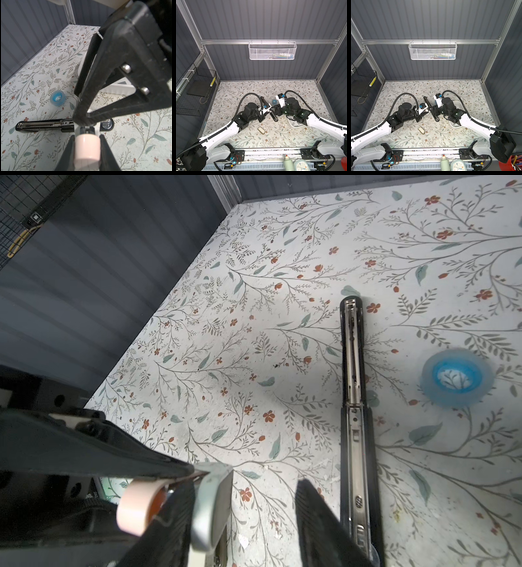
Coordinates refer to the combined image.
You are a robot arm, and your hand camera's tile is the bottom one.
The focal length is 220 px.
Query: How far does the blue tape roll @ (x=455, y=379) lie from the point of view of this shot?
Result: 23.3 centimeters
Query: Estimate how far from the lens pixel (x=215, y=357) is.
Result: 40.6 centimeters
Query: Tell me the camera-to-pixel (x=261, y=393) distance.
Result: 33.2 centimeters
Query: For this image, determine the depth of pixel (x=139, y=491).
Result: 9.3 centimeters
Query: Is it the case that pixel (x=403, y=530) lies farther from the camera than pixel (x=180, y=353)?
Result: no
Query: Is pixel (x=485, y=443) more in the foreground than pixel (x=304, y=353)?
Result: yes
